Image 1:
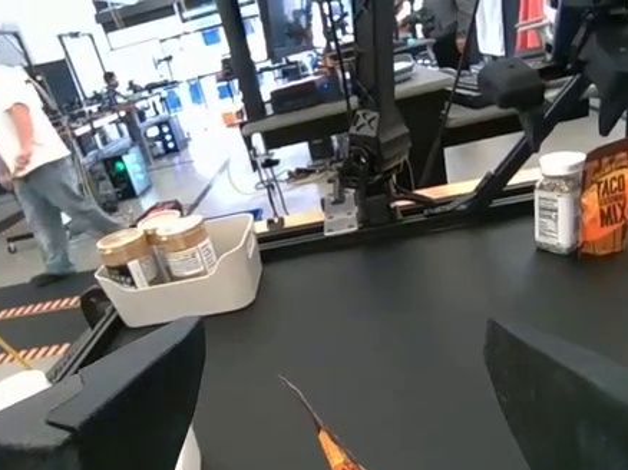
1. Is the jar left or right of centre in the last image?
right
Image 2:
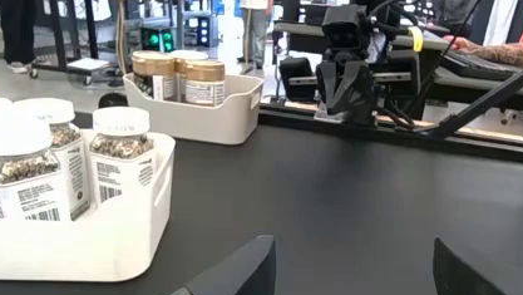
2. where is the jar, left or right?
left
